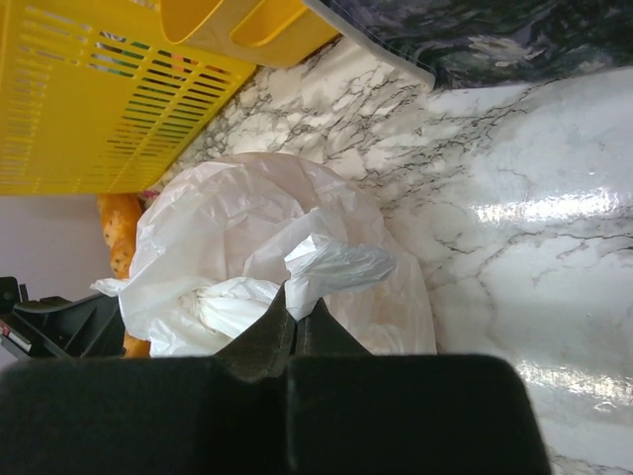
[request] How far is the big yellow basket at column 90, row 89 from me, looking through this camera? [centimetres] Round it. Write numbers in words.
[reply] Thirty-eight centimetres
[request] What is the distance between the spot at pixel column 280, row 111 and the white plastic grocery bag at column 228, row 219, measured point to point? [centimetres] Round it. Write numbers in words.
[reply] Twenty-two centimetres
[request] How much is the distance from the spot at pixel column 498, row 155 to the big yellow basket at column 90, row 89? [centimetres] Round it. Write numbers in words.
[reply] Thirty-eight centimetres
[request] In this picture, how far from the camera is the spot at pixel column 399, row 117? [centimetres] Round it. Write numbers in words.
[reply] Twenty-nine centimetres
